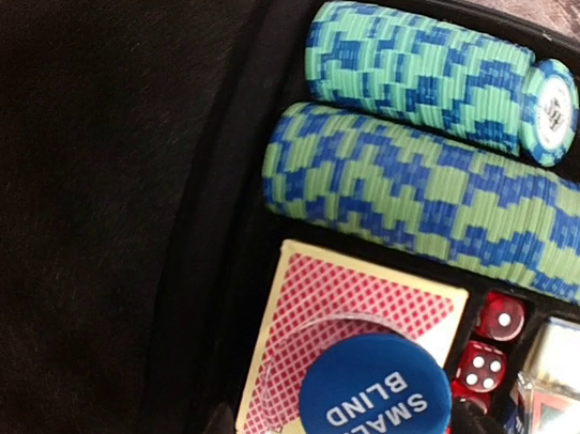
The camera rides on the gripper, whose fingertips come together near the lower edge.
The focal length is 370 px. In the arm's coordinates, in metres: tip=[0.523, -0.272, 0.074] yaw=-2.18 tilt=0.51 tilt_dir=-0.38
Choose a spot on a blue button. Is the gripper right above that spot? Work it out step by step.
Blue button: at (375, 393)
Going straight down, the gripper lands at: (347, 405)
Error right in the image ≈ 0.009 m
Error up in the image ≈ 0.005 m
Image right, in the arm's axes = (cos(yaw), sin(yaw)) = (cos(-2.18), sin(-2.18)) = (-0.572, -0.820)
Image up, in the arm's axes = (-sin(yaw), cos(yaw)) = (0.820, -0.572)
Move = error right × image right + error up × image up = 0.009 × (-0.572, -0.820) + 0.005 × (0.820, -0.572) = (-0.001, -0.010) m
Goal = tip + move = (0.523, -0.272) + (-0.001, -0.010) = (0.522, -0.282) m
Distance to move = √((-0.001)² + (-0.010)²) = 0.010 m
Lined up (within 0.02 m)? 0.010 < 0.02, so yes
